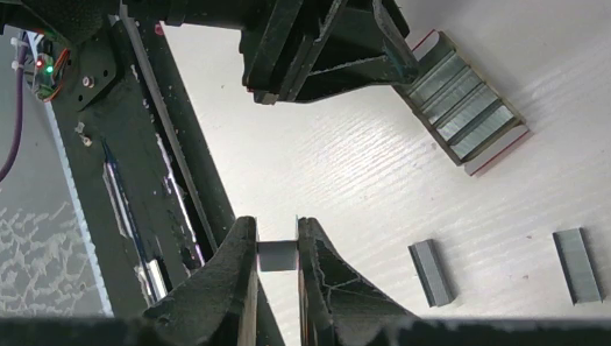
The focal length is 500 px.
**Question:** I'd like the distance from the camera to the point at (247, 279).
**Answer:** About 0.096 m.

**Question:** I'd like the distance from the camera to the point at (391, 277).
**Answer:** About 0.304 m.

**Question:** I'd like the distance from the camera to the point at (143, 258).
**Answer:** About 0.410 m.

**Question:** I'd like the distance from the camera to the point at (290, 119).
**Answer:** About 0.344 m.

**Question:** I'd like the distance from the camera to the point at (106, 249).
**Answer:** About 0.433 m.

